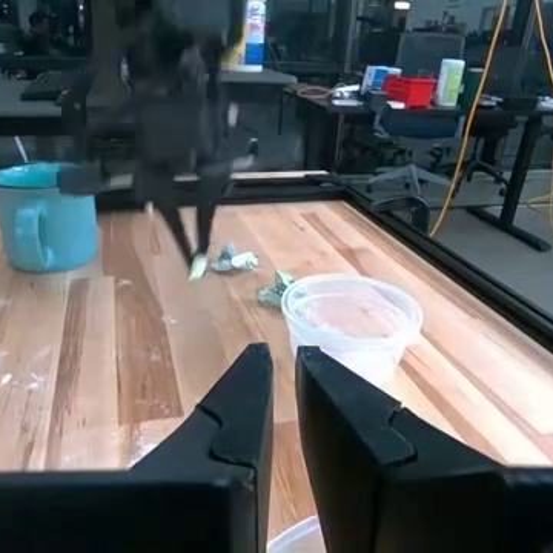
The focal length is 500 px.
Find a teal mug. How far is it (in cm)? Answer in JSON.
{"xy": [46, 220], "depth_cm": 49.0}
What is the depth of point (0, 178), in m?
0.518
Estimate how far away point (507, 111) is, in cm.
285.4
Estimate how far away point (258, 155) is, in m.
0.381
